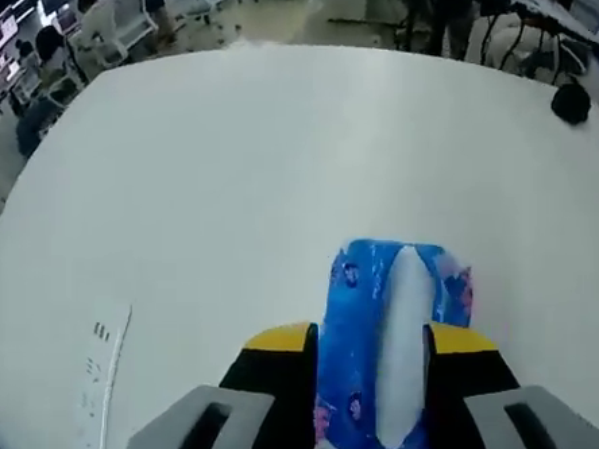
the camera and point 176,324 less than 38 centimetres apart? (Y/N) Y
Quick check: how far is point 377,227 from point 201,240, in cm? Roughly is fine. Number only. 15
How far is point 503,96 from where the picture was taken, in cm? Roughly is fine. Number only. 28
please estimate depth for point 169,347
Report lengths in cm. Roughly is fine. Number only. 20
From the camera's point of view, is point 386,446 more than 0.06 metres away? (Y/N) Y
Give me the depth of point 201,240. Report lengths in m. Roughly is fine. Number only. 0.25
